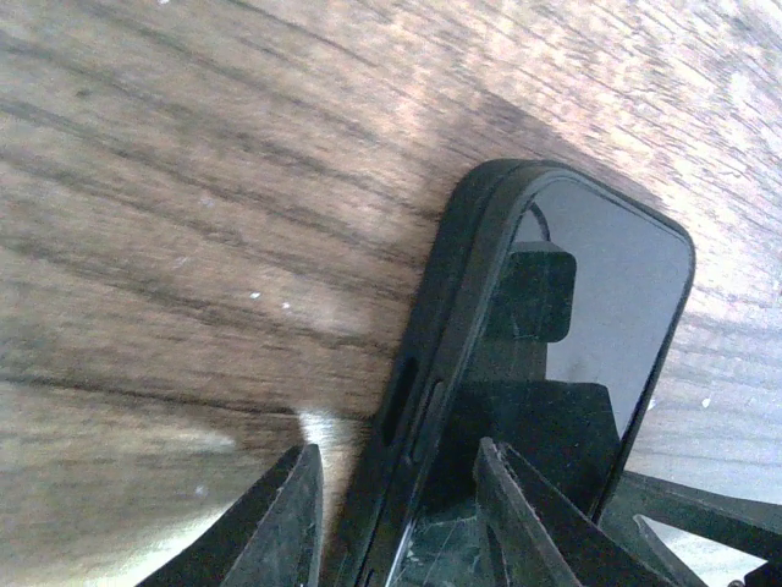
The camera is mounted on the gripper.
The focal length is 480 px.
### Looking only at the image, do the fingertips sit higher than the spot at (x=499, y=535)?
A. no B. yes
B

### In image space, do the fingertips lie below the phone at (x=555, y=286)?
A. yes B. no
A

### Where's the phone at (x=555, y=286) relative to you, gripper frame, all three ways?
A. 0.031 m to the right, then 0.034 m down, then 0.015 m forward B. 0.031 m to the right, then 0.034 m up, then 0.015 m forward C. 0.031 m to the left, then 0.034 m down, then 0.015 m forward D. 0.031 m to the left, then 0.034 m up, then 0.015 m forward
B

